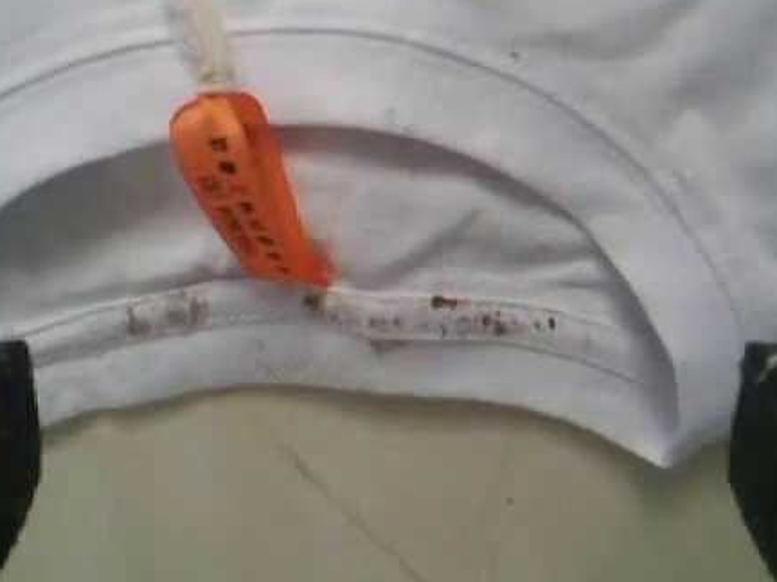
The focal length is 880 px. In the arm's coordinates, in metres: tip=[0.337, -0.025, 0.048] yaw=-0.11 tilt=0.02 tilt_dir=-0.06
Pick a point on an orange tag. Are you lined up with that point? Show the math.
Orange tag: at (227, 148)
Spot straight below the gripper: (383, 218)
Error right in the picture: about -0.027 m
Error up in the picture: about 0.021 m
Picture right, in the arm's axes = (cos(yaw), sin(yaw)) = (cos(-0.11), sin(-0.11)) = (0.994, -0.110)
Picture up, in the arm's axes = (-sin(yaw), cos(yaw)) = (0.110, 0.994)
Move = error right * picture right + error up * picture up = -0.027 * (0.994, -0.110) + 0.021 * (0.110, 0.994) = (-0.025, 0.024) m
New position = tip + move = (0.337, -0.025) + (-0.025, 0.024) = (0.312, -0.001) m
Length of the move = sqrt((-0.025)^2 + 0.024^2) = 0.035 m
Lined up (within 0.02 m)? 0.035 >= 0.02, so no
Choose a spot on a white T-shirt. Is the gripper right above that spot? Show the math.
White T-shirt: at (598, 52)
Spot straight below the gripper: (383, 218)
Error right in the picture: about 0.042 m
Error up in the picture: about 0.033 m
Picture right, in the arm's axes = (cos(yaw), sin(yaw)) = (cos(-0.11), sin(-0.11)) = (0.994, -0.110)
Picture up, in the arm's axes = (-sin(yaw), cos(yaw)) = (0.110, 0.994)
Move = error right * picture right + error up * picture up = 0.042 * (0.994, -0.110) + 0.033 * (0.110, 0.994) = (0.045, 0.028) m
New position = tip + move = (0.337, -0.025) + (0.045, 0.028) = (0.382, 0.003) m
Length of the move = sqrt(0.045^2 + 0.028^2) = 0.053 m
Lined up (within 0.02 m)? 0.053 >= 0.02, so no
